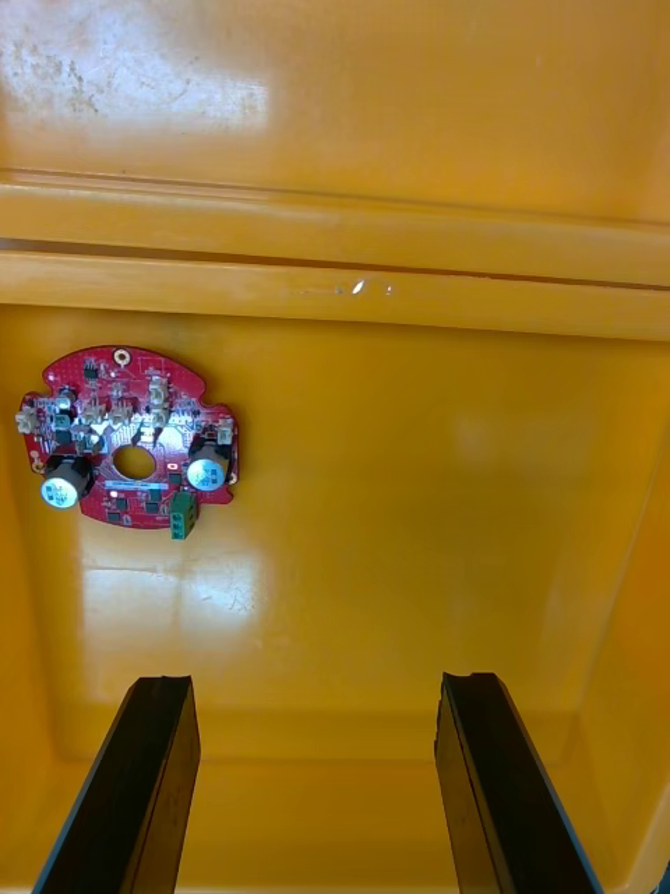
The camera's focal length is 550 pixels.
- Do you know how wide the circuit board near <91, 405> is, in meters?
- 0.090 meters.
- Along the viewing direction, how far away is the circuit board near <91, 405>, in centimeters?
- 22.5 centimeters.
